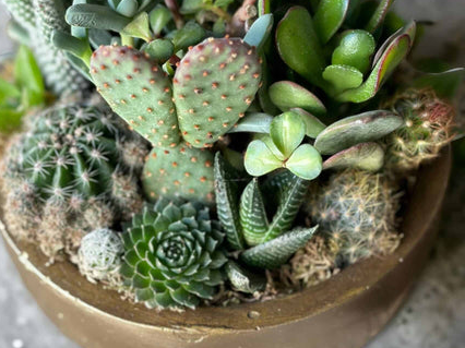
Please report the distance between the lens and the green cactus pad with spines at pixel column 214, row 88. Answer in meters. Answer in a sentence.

Along the camera's viewing axis, the green cactus pad with spines at pixel column 214, row 88 is 0.55 m out.

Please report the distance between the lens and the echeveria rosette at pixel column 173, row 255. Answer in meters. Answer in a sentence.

Along the camera's viewing axis, the echeveria rosette at pixel column 173, row 255 is 0.61 m out.

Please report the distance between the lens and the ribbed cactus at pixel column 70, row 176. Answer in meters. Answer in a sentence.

Along the camera's viewing axis, the ribbed cactus at pixel column 70, row 176 is 0.63 m out.

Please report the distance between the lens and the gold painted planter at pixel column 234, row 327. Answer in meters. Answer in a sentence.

Along the camera's viewing axis, the gold painted planter at pixel column 234, row 327 is 0.61 m out.

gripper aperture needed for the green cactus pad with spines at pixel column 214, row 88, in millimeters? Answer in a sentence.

The green cactus pad with spines at pixel column 214, row 88 has a width of 37 mm.

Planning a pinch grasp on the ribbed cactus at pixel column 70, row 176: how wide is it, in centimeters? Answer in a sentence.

The ribbed cactus at pixel column 70, row 176 has a width of 7 cm.

